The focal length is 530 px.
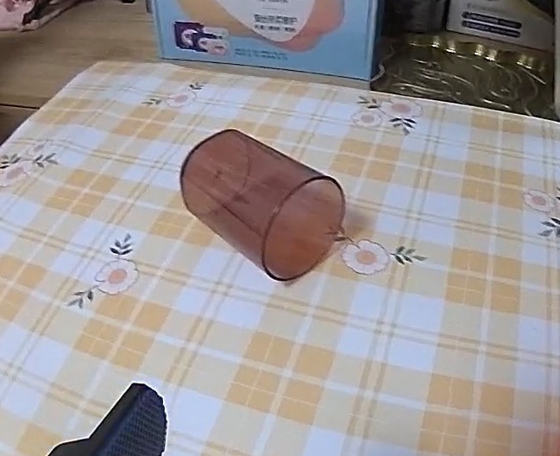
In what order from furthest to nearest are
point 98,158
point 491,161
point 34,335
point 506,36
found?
point 506,36
point 98,158
point 491,161
point 34,335

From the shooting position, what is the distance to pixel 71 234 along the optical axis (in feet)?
1.244

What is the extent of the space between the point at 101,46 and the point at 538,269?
0.639 metres

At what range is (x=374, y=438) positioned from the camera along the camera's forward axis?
25.6 cm

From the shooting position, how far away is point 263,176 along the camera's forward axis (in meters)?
0.310

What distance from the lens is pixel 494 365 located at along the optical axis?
0.920 feet

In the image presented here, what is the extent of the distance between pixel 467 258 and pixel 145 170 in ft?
0.861

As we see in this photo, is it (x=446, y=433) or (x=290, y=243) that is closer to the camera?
(x=446, y=433)

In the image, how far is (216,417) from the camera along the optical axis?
27.0cm

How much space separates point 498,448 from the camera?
24.3 cm

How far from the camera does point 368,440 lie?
10.08 inches

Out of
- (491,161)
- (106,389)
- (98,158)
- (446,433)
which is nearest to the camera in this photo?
(446,433)

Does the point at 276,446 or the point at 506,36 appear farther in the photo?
the point at 506,36

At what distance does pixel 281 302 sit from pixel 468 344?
116mm

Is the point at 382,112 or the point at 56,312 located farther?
the point at 382,112

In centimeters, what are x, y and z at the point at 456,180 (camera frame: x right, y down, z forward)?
(13.8, -3.8, 40.1)

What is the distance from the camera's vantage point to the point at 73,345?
0.308 m

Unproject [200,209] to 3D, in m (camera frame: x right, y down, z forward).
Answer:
(-0.052, -0.012, 0.344)

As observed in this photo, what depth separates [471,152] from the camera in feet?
1.405

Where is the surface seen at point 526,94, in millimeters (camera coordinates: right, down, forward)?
(279, -156, 550)

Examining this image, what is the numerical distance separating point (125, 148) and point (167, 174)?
0.061 meters

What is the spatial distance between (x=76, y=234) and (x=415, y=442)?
27.5cm

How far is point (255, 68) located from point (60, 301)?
0.380m
